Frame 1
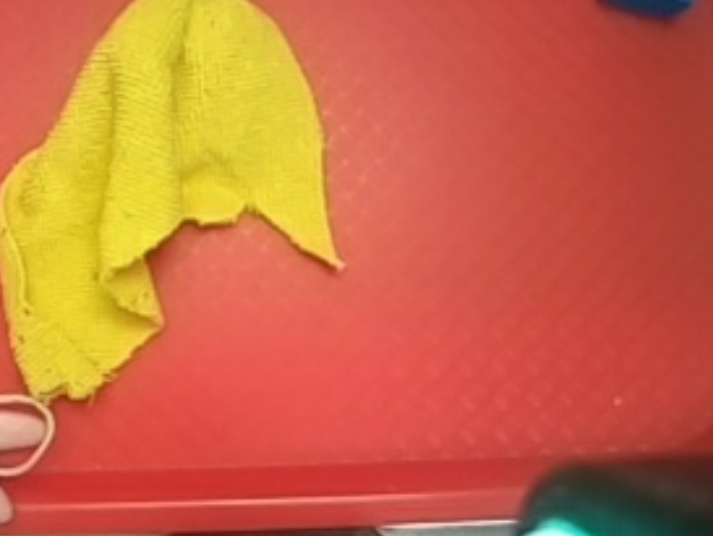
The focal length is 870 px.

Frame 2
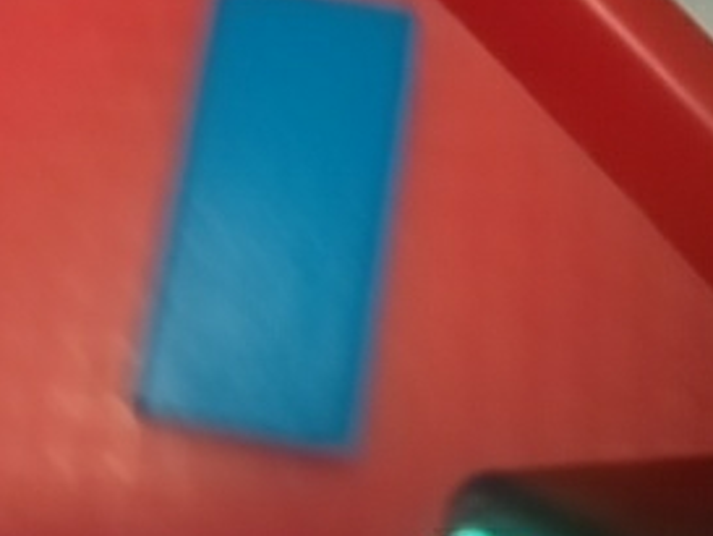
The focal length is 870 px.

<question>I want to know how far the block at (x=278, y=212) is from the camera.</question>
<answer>I'd estimate 4.9 inches.</answer>
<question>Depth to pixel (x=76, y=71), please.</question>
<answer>About 5.0 inches from the camera.</answer>
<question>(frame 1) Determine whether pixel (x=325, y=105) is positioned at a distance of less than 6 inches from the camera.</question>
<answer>No.</answer>
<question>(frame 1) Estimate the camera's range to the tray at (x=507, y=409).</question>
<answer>Looks like 12.1 inches.</answer>
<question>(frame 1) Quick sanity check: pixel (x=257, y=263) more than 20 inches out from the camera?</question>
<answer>No.</answer>
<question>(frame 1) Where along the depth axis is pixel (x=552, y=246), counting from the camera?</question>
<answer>Around 12.4 inches.</answer>
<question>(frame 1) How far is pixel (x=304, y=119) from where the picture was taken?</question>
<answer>Roughly 11.7 inches from the viewpoint.</answer>
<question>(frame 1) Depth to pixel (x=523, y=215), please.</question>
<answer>Close to 12.4 inches.</answer>
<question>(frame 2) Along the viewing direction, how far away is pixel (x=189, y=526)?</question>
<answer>4.6 inches, roughly.</answer>
